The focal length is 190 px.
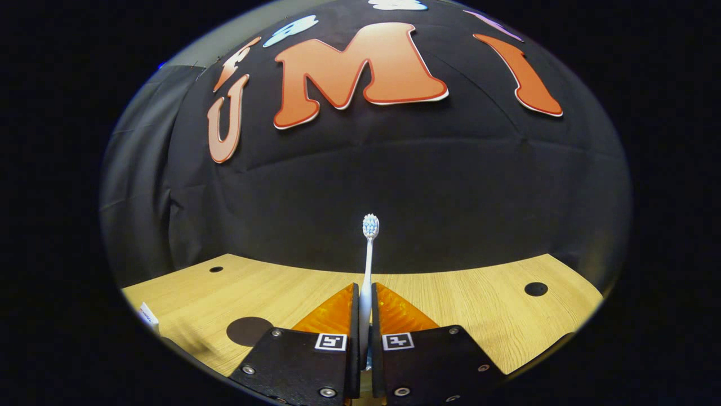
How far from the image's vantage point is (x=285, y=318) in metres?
0.245

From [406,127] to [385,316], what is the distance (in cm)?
30.5

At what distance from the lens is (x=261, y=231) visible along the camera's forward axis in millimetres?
476

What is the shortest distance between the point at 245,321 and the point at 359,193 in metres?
0.361

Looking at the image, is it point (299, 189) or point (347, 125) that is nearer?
point (347, 125)

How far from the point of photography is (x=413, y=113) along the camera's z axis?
264mm

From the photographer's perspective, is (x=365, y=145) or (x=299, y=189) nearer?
(x=365, y=145)

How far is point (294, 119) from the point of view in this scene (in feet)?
1.064

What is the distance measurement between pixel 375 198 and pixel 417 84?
0.260 meters

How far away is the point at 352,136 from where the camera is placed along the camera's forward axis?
31.1cm

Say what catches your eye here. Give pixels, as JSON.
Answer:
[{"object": "white toothbrush", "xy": [368, 264]}]

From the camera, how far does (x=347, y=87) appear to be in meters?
0.271

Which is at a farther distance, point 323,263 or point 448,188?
point 323,263

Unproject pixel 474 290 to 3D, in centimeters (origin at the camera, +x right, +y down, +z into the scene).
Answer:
(21.9, 18.0, 26.8)

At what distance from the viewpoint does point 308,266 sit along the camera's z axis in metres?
0.470

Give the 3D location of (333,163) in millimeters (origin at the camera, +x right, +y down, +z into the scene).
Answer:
(-53, -98, 340)

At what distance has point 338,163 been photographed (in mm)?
338

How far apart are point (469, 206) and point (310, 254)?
393mm
